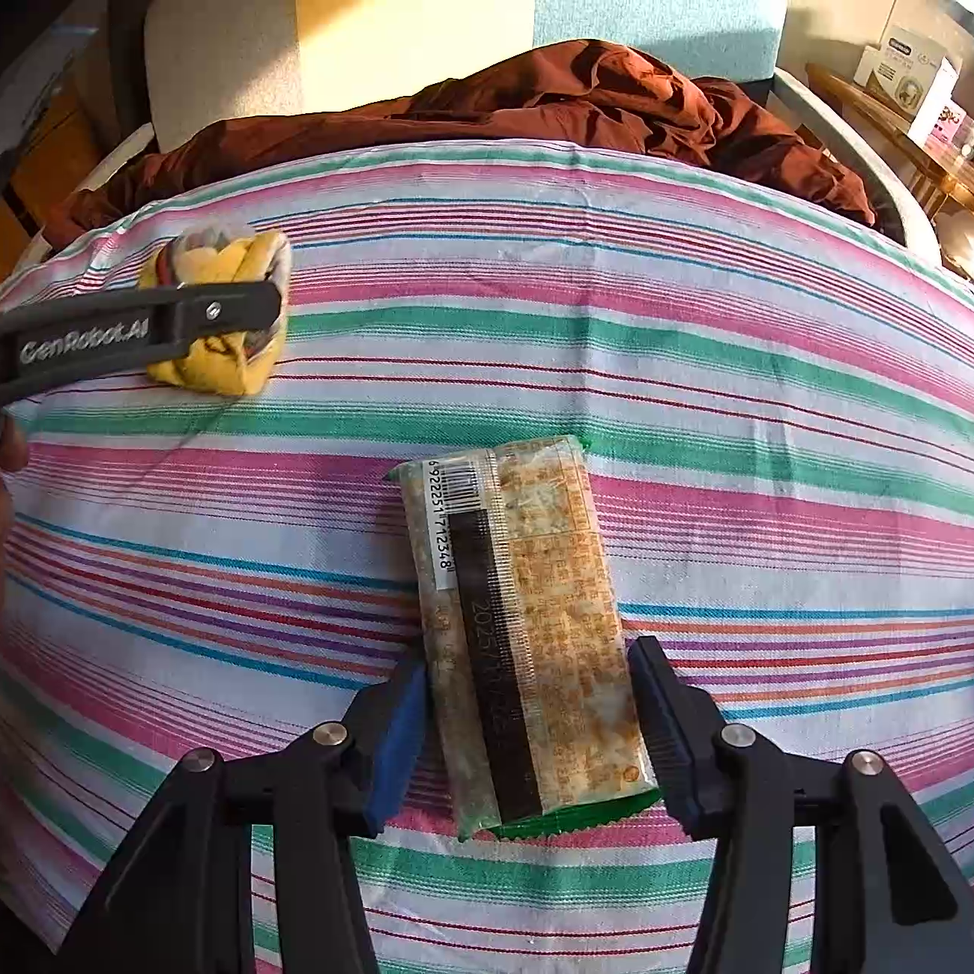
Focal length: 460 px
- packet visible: Yes
